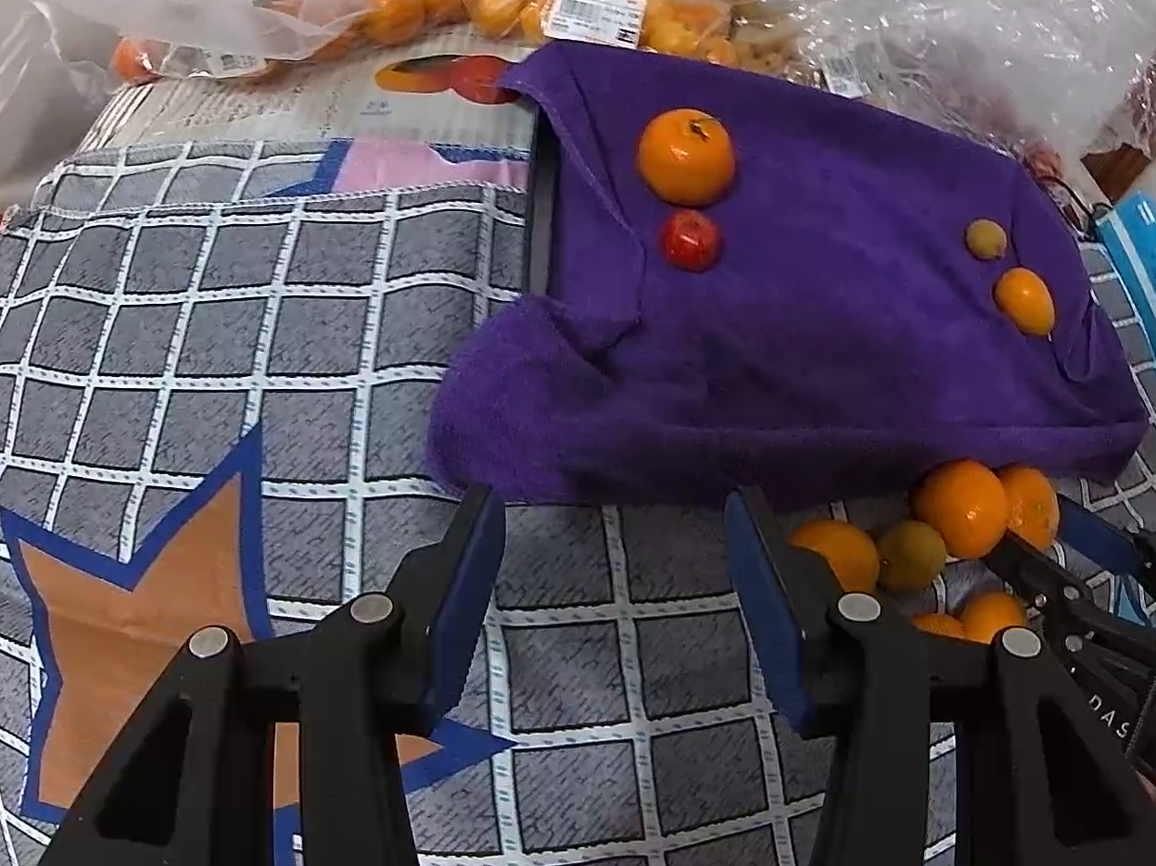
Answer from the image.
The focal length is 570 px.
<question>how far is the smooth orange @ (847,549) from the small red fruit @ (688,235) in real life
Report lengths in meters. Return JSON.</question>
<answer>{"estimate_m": 0.129}</answer>
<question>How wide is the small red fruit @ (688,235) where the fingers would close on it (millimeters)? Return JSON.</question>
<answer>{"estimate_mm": 25}</answer>
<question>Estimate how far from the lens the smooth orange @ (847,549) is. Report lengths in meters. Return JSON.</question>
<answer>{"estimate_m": 0.158}</answer>
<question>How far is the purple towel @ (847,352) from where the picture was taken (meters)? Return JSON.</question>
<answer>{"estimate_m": 0.227}</answer>
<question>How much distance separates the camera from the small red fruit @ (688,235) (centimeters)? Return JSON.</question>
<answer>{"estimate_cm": 21.8}</answer>
